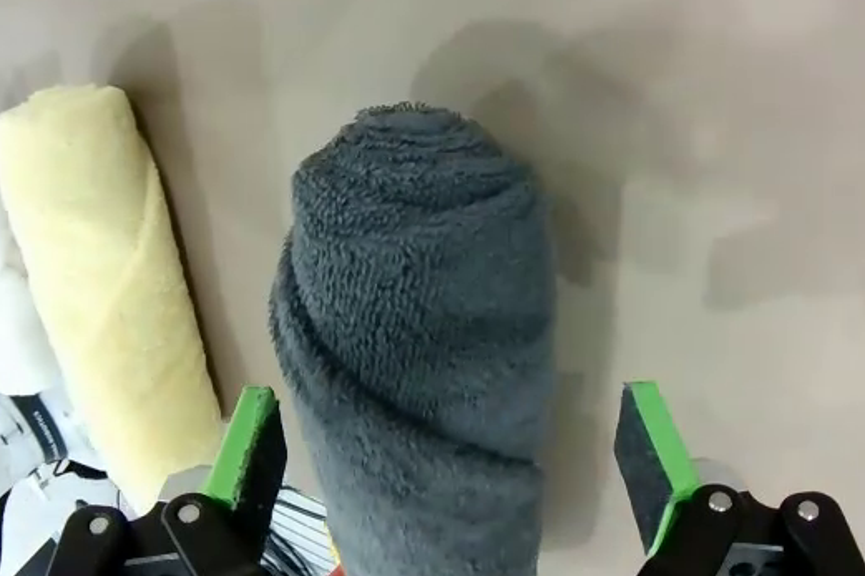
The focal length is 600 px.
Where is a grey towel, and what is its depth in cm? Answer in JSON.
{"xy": [419, 370], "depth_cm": 14.3}
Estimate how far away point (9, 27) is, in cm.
30.8
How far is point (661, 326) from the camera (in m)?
0.184
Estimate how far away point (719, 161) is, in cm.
15.6
